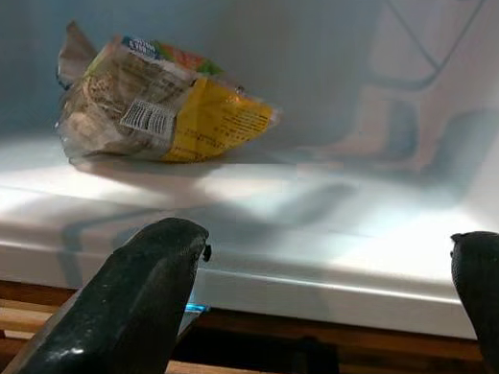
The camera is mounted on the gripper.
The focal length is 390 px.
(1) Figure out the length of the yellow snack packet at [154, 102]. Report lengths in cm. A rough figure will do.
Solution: 11 cm
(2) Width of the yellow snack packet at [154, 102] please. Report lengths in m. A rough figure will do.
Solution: 0.07 m
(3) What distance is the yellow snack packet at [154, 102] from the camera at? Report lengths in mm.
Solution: 225 mm
